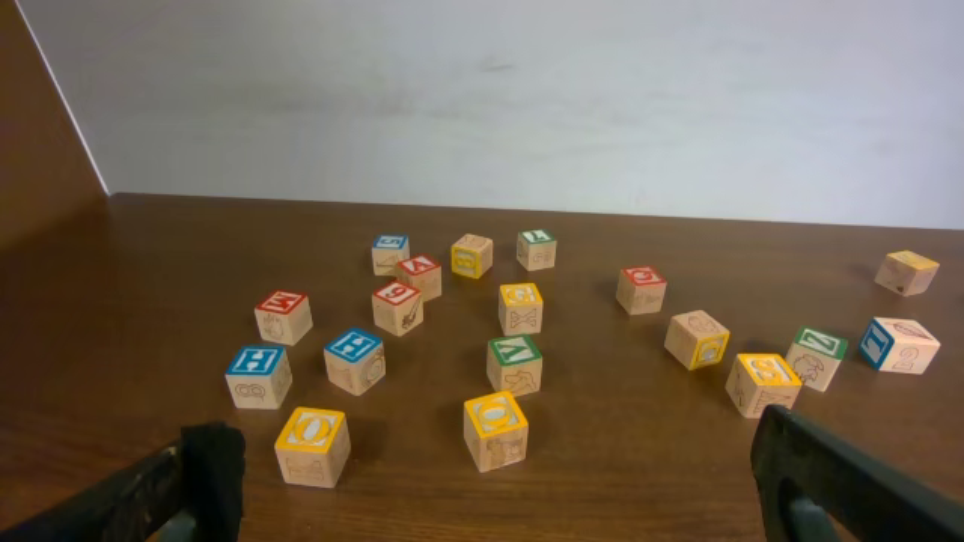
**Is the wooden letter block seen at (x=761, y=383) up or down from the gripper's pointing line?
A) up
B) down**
B

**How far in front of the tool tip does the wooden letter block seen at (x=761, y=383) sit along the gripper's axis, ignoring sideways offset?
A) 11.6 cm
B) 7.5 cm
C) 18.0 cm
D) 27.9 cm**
C

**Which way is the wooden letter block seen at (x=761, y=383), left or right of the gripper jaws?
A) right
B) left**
A

